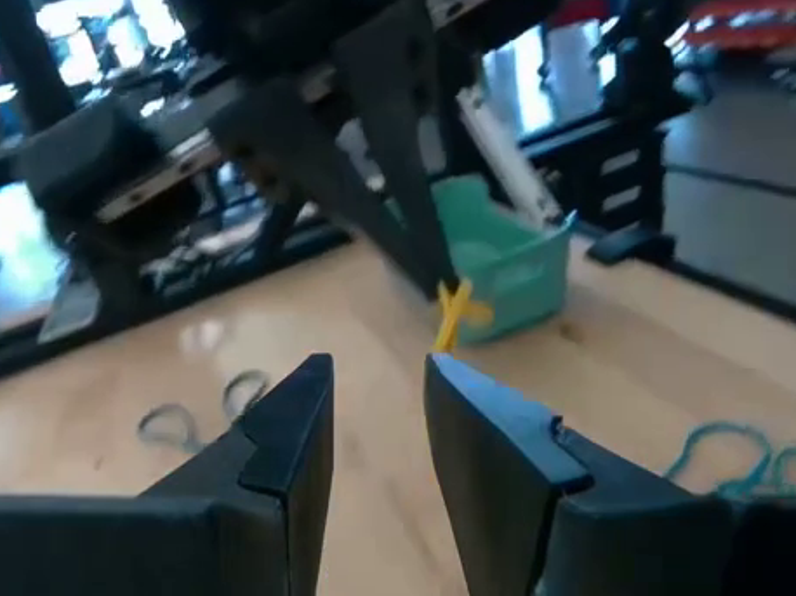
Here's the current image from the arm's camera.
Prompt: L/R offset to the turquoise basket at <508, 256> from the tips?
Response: 3.6 inches right.

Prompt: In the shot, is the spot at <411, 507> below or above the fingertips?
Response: Below.

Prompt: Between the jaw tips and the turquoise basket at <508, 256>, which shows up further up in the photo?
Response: The turquoise basket at <508, 256>.

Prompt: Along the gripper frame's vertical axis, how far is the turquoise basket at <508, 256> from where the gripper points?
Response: 1.5 inches down.

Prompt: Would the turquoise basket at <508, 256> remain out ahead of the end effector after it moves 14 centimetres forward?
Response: Yes.

